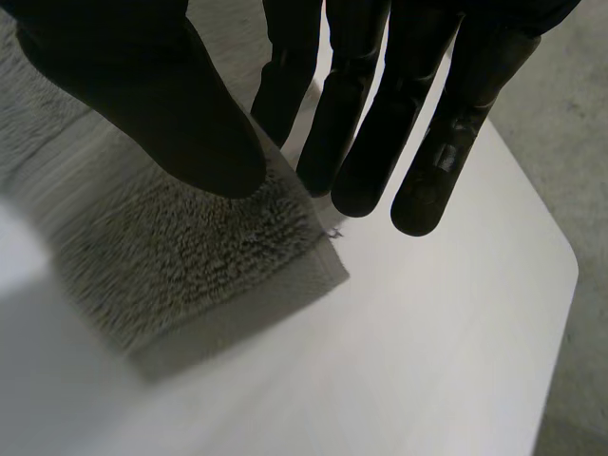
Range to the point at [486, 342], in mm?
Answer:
409 millimetres
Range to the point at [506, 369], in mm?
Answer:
413 millimetres
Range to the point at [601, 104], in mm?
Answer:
542 millimetres
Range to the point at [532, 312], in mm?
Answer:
491 millimetres
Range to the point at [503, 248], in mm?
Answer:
506 millimetres
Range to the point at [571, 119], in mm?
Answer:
571 millimetres
